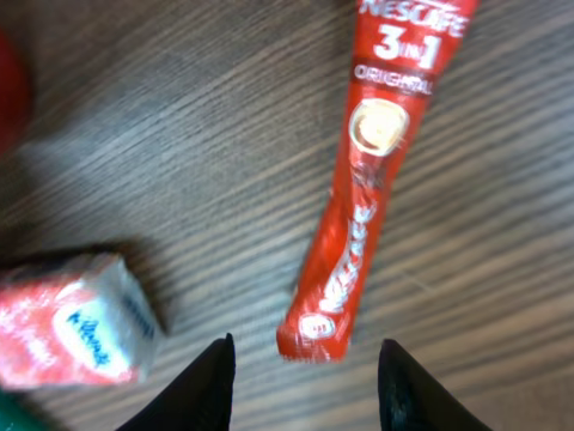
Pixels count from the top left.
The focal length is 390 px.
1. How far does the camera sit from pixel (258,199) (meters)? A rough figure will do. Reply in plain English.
From the lens, pixel (258,199) is about 0.15 meters away.
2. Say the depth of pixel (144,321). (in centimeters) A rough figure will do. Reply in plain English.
The distance between the lens and pixel (144,321) is 17 centimeters.
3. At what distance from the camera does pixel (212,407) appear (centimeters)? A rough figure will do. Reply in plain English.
Looking through the camera, pixel (212,407) is about 8 centimeters away.
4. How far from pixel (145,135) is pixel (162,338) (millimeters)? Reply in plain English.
Measured in 3D, the distance from pixel (162,338) to pixel (145,135) is 97 millimeters.
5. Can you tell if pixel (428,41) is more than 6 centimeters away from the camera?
Yes
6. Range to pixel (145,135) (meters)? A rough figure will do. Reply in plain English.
The camera sees pixel (145,135) at a depth of 0.14 meters.
